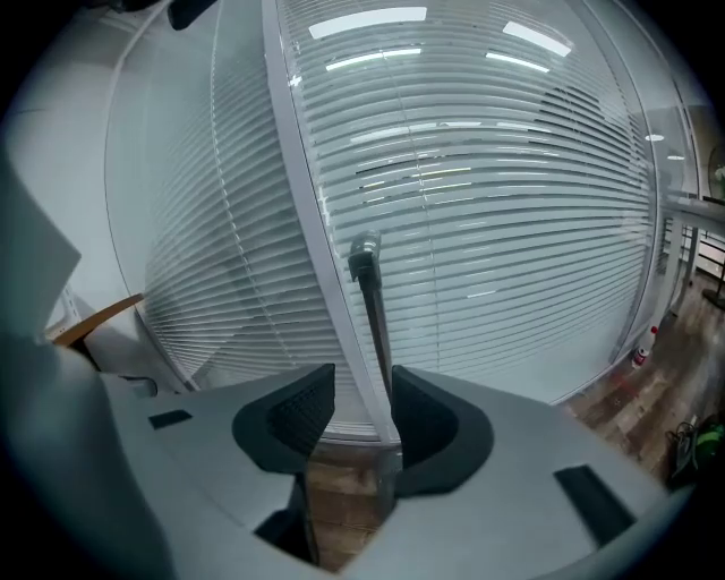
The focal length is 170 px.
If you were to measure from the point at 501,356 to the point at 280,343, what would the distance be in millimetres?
522

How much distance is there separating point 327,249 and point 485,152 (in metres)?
0.29

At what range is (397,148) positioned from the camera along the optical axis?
20.1 cm

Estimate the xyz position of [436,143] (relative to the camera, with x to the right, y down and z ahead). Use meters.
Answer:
(0.104, -0.204, 0.190)

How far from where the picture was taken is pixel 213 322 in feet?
1.25

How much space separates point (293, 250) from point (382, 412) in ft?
1.50

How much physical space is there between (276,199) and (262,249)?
0.09 metres

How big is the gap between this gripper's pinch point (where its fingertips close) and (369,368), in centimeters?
28.5

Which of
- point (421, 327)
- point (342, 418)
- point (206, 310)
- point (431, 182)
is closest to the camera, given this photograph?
point (431, 182)

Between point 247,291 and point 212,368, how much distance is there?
0.48 metres

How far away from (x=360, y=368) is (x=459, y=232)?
1.073ft

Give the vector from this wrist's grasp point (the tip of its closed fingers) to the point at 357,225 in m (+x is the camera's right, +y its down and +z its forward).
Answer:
(-0.003, -0.146, 0.146)

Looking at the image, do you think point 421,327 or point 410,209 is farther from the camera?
point 421,327

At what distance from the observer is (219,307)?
1.167 feet

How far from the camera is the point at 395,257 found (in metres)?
0.27

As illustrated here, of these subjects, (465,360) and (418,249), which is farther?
(465,360)

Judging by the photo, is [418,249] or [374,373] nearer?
[418,249]

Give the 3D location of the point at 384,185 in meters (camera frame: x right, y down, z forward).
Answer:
(0.030, -0.146, 0.224)

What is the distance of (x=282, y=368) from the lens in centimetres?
41.2

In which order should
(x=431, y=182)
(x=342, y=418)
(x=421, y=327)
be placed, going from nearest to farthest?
1. (x=431, y=182)
2. (x=421, y=327)
3. (x=342, y=418)

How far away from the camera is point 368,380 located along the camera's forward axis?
36.5cm

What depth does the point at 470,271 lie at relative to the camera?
25.7 cm

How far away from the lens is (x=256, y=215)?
0.848ft

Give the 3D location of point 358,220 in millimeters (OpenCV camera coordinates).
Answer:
(-8, -101, 249)

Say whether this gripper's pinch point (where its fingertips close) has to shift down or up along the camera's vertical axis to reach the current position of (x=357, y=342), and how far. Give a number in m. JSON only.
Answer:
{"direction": "down", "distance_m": 0.057}

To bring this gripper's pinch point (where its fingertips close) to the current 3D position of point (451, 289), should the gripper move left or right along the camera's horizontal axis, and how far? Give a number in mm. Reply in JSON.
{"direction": "right", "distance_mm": 156}

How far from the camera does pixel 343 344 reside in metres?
0.34
